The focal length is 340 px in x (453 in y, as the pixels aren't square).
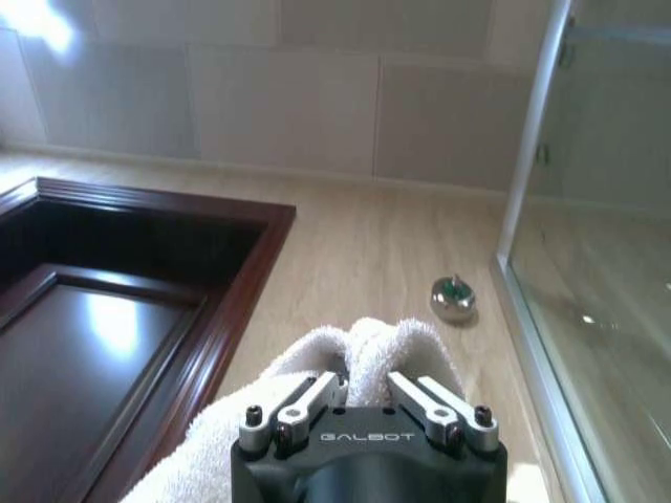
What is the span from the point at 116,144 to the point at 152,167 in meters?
0.170

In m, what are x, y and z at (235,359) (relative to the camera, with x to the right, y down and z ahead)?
(-0.179, 0.135, 0.594)

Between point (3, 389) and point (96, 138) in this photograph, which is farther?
point (96, 138)

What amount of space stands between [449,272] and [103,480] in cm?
73.0

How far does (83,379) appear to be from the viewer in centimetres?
69.0

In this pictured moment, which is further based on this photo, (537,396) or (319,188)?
(319,188)

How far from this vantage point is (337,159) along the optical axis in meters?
1.108

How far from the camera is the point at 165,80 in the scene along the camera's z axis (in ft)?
3.614

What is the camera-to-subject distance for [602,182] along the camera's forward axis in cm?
54.4

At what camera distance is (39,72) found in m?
1.161

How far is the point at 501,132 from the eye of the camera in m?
0.994

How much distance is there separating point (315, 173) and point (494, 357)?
728 mm

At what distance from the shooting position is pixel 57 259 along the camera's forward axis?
97.8cm

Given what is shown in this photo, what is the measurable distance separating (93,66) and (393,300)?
1.150 m

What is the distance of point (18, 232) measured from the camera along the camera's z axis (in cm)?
93.1

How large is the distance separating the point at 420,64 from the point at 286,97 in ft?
1.346

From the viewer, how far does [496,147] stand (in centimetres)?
101.1

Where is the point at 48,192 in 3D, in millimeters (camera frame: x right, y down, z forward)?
(-851, -143, 993)

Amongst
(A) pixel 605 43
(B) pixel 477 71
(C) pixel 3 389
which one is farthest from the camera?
(B) pixel 477 71

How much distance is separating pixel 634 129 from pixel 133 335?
3.175ft

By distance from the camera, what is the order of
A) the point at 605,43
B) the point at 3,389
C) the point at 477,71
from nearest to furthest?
the point at 605,43
the point at 3,389
the point at 477,71

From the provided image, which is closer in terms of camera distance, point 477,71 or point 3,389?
point 3,389

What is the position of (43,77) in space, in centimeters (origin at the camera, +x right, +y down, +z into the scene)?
(-101.3, -46.4, 116.3)
